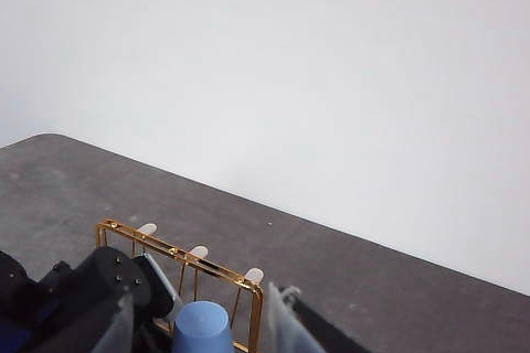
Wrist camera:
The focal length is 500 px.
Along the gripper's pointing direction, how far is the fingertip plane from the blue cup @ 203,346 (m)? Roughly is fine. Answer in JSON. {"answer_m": 0.28}
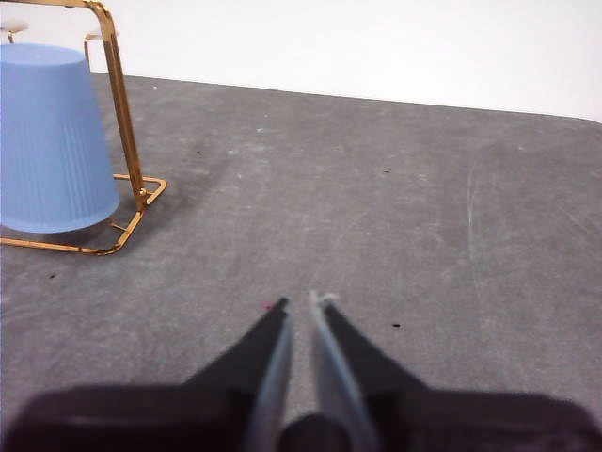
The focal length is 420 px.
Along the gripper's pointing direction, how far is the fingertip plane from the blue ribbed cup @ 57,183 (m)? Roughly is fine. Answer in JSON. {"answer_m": 0.15}
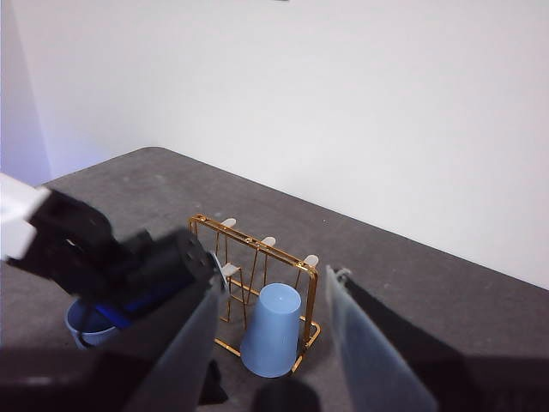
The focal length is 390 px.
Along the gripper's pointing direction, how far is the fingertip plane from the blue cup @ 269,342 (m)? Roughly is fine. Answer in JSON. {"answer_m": 0.29}
